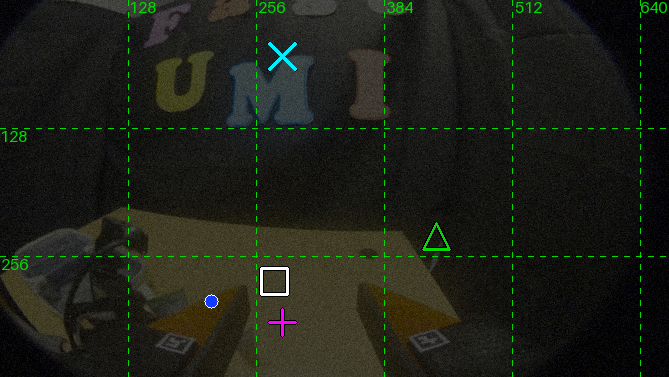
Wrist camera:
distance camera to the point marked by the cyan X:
70 centimeters
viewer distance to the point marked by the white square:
44 centimeters
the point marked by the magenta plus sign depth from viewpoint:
33 centimeters
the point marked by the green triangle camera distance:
84 centimeters
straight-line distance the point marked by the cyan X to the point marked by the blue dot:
87 centimeters
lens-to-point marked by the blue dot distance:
11 centimeters
